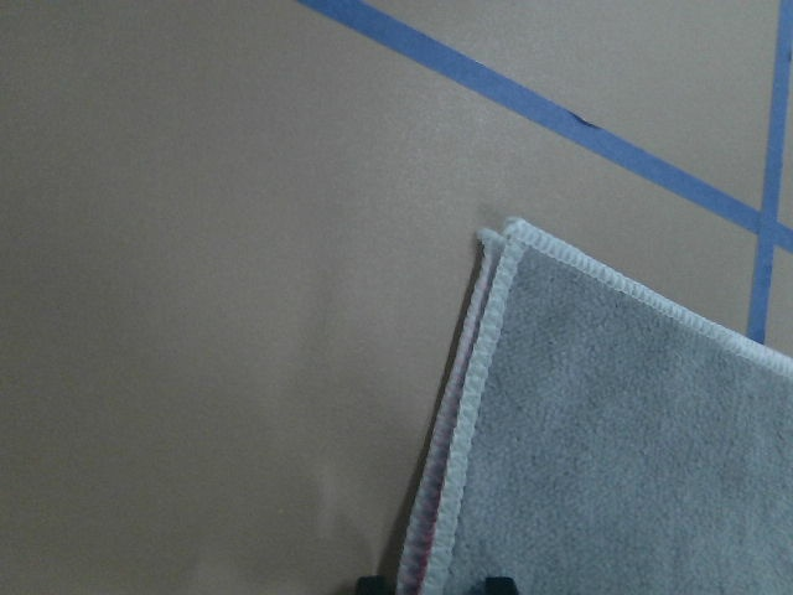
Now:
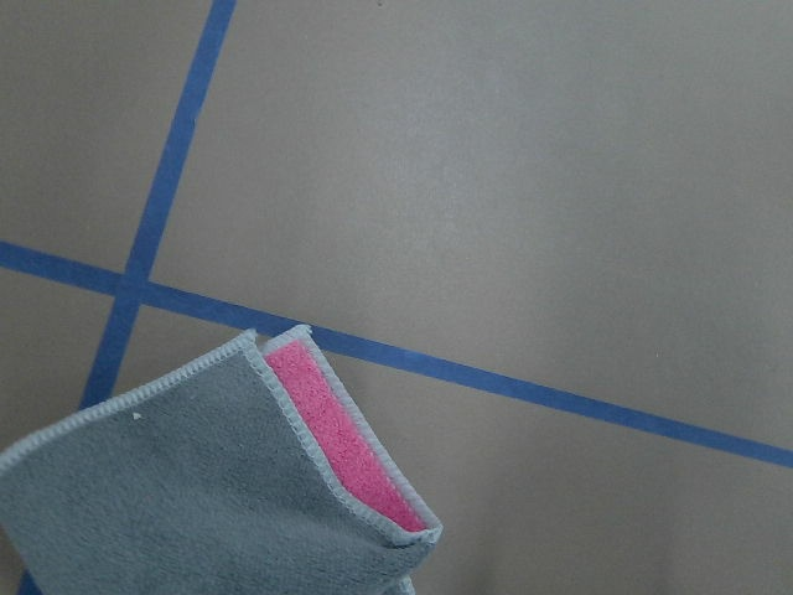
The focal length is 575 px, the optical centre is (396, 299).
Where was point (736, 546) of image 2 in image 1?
out of view
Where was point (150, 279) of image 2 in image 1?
[778, 220]
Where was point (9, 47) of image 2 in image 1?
out of view
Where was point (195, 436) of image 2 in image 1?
out of view
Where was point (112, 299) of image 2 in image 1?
[756, 237]
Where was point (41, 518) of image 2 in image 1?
[756, 453]
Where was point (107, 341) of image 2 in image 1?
[757, 280]
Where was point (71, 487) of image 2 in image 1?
[771, 424]
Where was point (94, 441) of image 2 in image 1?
[780, 380]
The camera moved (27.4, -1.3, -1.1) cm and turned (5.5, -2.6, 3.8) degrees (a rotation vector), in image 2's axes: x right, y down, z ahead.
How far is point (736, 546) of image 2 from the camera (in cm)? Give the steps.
In image 1: out of view, so can't triangulate
Depth ≈ 31.4 cm
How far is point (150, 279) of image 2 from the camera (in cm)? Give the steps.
In image 1: (778, 220)
Lens distortion: small
Corrected for the turn = (778, 220) rotated by (-5.5, 2.6, -3.8) degrees = (808, 248)
Shift in x = 808 - 150 = 658 px
Pixels from centre = 808 - 396 = 412 px
Depth = (focal length · move right - pixels from centre · move ahead) / shift = (575 · 27.4 - 412 · (-1.1)) / 658 = (15755 - (-453.2)) / 658 = 16208.2 / 658 = 24.6 cm
